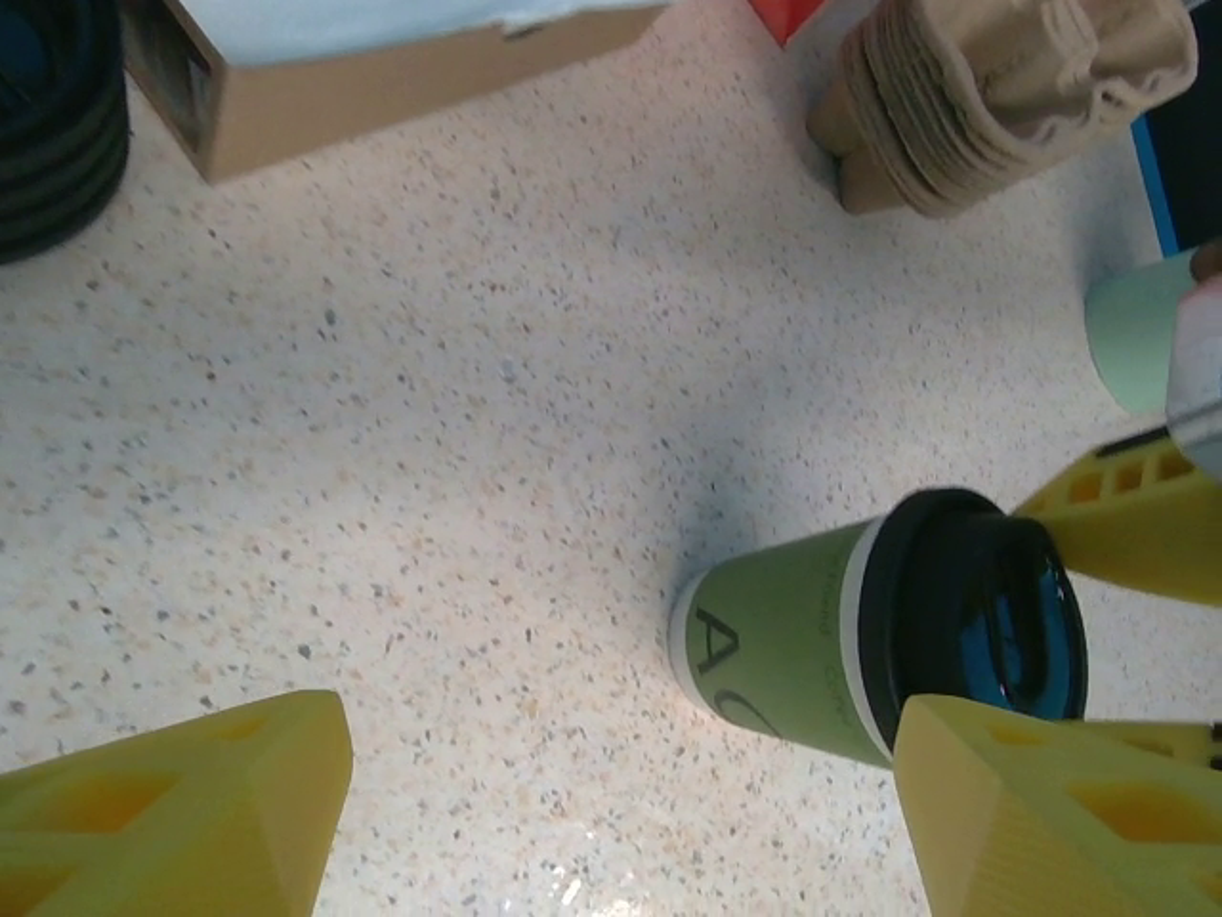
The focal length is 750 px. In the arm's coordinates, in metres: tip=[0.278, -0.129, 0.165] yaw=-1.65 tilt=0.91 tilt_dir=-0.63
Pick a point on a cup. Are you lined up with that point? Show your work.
Cup: at (802, 640)
Spot straight below the gripper: (328, 689)
Gap right in the picture ≈ 0.113 m
Gap up in the picture ≈ 0.015 m
Picture right, in the arm's axes = (cos(yaw), sin(yaw)) = (cos(-1.65), sin(-1.65)) = (-0.079, -0.997)
Picture up, in the arm's axes = (-sin(yaw), cos(yaw)) = (0.997, -0.079)
Move = gap right * picture right + gap up * picture up = 0.113 * (-0.079, -0.997) + 0.015 * (0.997, -0.079) = (0.006, -0.114) m
Target = tip + move = (0.278, -0.129) + (0.006, -0.114) = (0.284, -0.243) m
Distance to move = sqrt(0.006^2 + (-0.114)^2) = 0.114 m
Lined up (within 0.02 m)? 0.114 >= 0.02, so no
